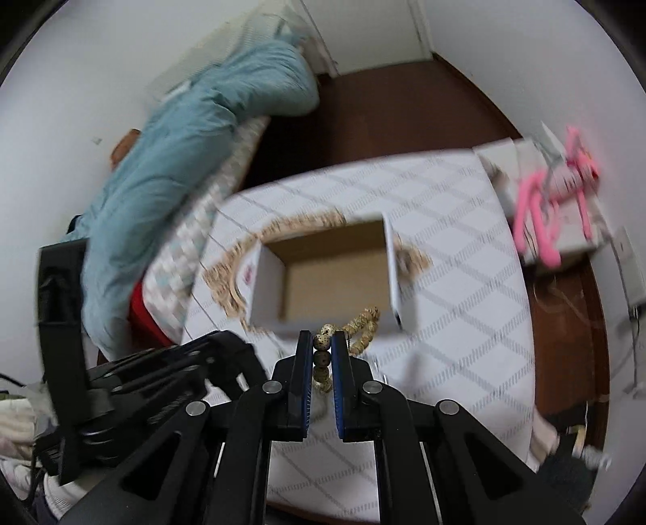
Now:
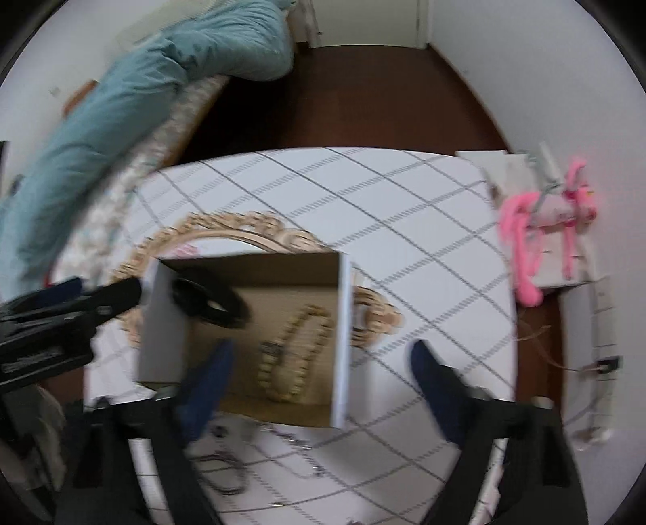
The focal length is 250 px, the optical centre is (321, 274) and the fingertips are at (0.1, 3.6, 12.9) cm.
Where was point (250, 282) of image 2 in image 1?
[323, 254]
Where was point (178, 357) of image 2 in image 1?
[275, 313]
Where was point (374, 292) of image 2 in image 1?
[410, 248]
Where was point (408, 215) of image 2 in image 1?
[429, 200]
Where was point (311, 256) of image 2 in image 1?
[365, 224]
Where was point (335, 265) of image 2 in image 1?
[380, 228]
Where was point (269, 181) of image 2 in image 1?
[328, 191]
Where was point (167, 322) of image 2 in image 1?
[267, 289]
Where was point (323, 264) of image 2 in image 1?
[373, 231]
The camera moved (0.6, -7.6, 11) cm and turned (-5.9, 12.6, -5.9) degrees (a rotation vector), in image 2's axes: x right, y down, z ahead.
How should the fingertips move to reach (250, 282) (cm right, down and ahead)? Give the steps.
Same point in image 1: (323, 254)
Lens distortion: small
Without the rotation = (323, 254) rotated by (5.9, -12.6, 5.9) degrees = (270, 224)
Disparity in y = 224 - 282 = -58 px
Pixels from centre = 224 - 274 = -50 px
Depth = (focal length × move down - pixels from centre × move ahead) / disparity = (250 × (-7.6) - (-50) × 11) / (-58) = (-1900 - (-550)) / (-58) = -1350 / (-58) = 23.3 cm
Right of the camera ≈ -6.8 cm
Down from the camera ≈ 0.8 cm
From the fingertips = (right, down, depth) - fingertips = (-6.8, 0.8, 23.3) - (0.1, 3.6, 12.9) = (-6.9, -2.8, 10.4) cm
Would closing now pinch that exact spot? no
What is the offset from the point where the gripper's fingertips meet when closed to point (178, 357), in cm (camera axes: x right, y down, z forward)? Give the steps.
Same point in image 1: (275, 313)
Lens distortion: too large to triangulate
Depth by eye ≈ 21.9 cm
Right of the camera ≈ -14.8 cm
Down from the camera ≈ 8.6 cm
From the fingertips = (right, down, depth) - fingertips = (-14.8, 8.6, 21.9) - (0.1, 3.6, 12.9) = (-14.9, 5.0, 9.0) cm
Would closing now pinch that exact spot? no
